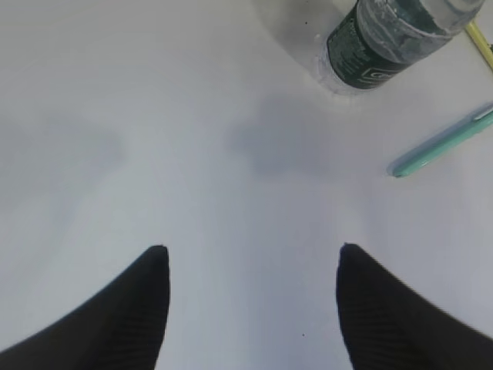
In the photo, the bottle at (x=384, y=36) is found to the right of the gripper.
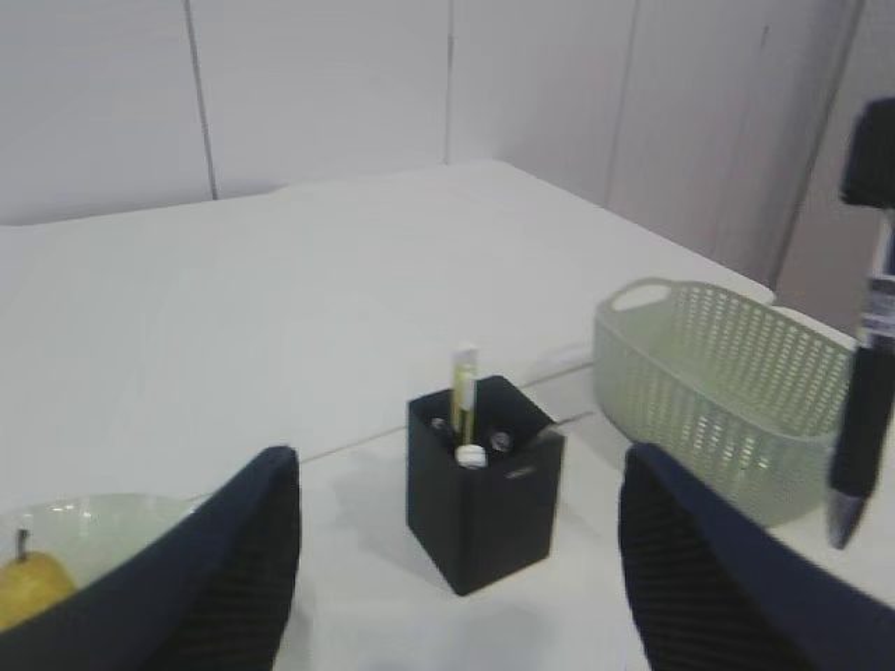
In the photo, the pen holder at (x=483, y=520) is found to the right of the gripper.
